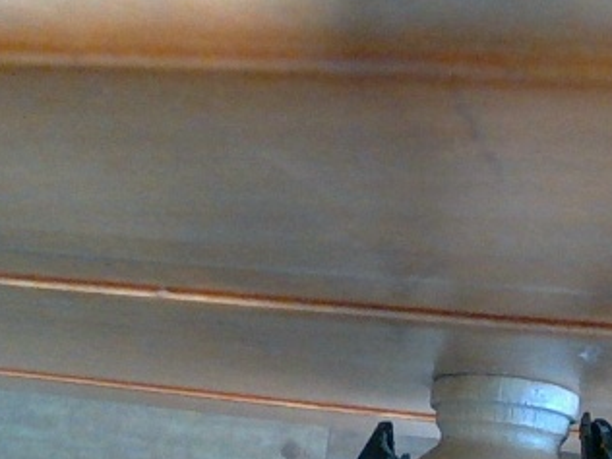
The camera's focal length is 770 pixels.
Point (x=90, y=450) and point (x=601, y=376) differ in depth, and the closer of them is point (x=601, y=376).
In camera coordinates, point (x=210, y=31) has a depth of 5.0 cm.
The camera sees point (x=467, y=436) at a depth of 8.6 cm.
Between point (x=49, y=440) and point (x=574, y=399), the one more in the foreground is point (x=574, y=399).
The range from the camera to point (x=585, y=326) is 7.5 cm.
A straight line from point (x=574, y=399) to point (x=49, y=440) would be 44.6 cm long.
